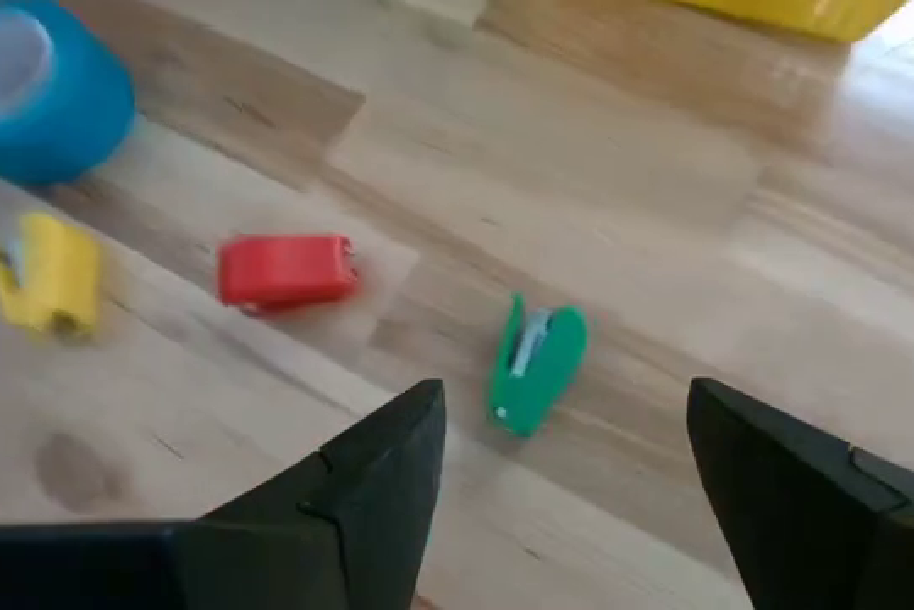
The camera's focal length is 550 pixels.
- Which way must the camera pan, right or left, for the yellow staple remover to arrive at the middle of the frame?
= left
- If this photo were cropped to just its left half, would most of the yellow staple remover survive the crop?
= yes
